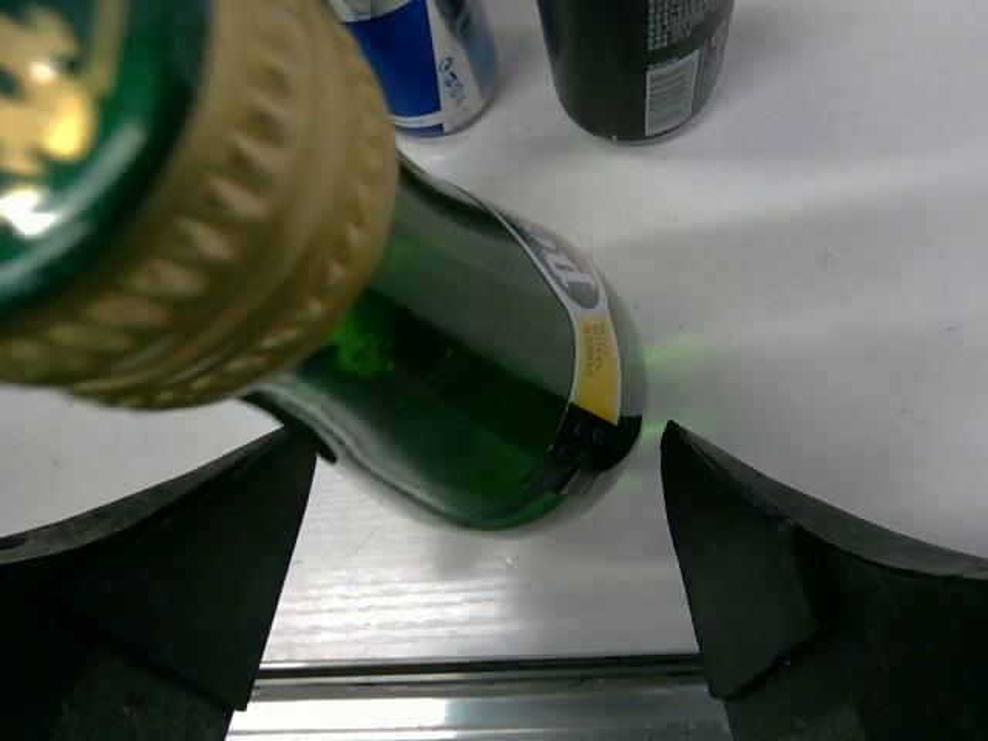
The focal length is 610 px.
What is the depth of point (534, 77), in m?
0.22
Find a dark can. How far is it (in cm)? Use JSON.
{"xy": [636, 62], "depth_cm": 16.6}
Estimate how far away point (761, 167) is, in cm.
20.4
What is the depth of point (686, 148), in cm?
21.0
